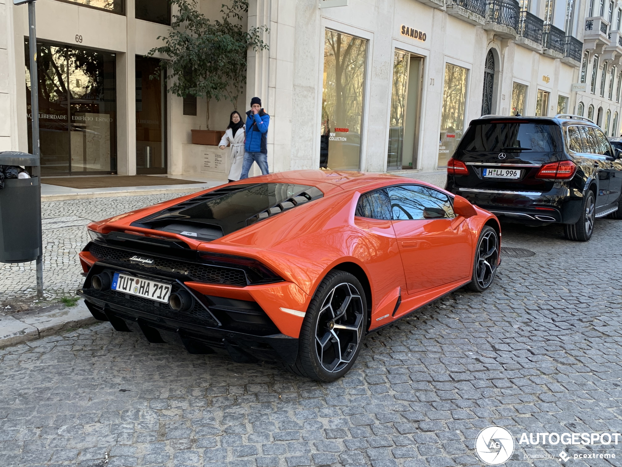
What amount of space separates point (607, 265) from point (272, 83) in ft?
29.7

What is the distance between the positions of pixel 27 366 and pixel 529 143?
6837 mm

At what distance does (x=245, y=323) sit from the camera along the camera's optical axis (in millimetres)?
3078

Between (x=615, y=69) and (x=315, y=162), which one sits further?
(x=615, y=69)

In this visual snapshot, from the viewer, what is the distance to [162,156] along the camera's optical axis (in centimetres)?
1545

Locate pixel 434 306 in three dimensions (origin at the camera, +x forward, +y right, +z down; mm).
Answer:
(5262, 1168, 688)

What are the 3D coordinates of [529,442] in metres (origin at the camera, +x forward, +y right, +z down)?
(2.91, 1.14, 1.10)

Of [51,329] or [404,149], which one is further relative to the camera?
[404,149]

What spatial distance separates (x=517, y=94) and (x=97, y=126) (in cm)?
2109

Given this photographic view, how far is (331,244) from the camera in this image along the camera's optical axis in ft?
11.3

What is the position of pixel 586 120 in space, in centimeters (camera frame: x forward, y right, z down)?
(924, 458, -188)

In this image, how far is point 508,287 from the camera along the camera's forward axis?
5.95m

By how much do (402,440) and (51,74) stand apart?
513 inches

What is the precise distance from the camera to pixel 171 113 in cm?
1505

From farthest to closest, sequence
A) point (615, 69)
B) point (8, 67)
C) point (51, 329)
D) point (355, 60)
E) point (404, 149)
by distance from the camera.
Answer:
point (615, 69) → point (404, 149) → point (355, 60) → point (8, 67) → point (51, 329)

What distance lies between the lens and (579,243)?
8.53 meters

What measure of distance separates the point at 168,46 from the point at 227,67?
5.45 ft

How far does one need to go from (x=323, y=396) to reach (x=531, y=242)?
6.18 metres

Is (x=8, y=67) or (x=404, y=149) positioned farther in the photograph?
(x=404, y=149)

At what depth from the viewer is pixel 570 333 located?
181 inches

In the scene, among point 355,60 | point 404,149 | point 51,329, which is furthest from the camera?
point 404,149

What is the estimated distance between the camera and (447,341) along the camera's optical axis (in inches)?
171

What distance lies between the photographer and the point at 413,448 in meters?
2.84
